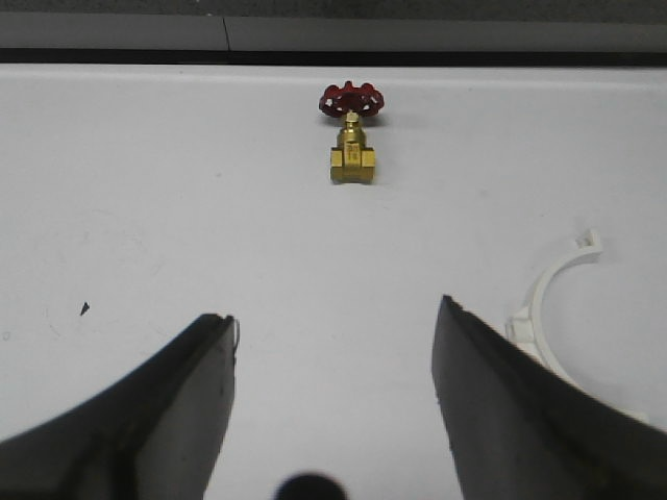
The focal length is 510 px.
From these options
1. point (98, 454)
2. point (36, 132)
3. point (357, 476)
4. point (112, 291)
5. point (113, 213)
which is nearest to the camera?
point (98, 454)

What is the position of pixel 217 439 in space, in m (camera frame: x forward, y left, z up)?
(0.106, 0.024, -0.044)

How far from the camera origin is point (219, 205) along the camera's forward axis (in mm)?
397

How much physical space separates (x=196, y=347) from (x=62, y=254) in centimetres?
32.5

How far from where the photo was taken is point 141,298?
36.1 cm

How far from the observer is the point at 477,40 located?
0.452 metres

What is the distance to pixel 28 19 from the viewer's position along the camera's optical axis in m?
0.424

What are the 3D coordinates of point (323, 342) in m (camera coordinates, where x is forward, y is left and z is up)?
(0.351, 0.007, -0.079)

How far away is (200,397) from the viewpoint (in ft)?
0.310

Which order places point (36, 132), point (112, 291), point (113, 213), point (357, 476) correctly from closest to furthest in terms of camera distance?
1. point (357, 476)
2. point (112, 291)
3. point (113, 213)
4. point (36, 132)

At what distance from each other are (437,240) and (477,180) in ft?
0.215

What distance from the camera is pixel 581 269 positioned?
379mm

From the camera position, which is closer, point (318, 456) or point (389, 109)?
point (318, 456)

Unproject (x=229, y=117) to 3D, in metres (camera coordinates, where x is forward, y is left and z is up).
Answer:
(0.436, 0.089, 0.094)

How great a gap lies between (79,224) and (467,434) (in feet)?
1.184

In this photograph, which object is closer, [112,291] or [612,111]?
[112,291]

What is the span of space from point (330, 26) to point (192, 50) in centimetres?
12.9

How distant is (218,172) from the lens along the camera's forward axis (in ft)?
1.350

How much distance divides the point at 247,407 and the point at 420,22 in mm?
330

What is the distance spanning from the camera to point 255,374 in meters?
0.340

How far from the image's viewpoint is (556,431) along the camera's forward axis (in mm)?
71

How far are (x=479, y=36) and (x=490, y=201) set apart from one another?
0.152 meters

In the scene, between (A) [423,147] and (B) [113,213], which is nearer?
(B) [113,213]
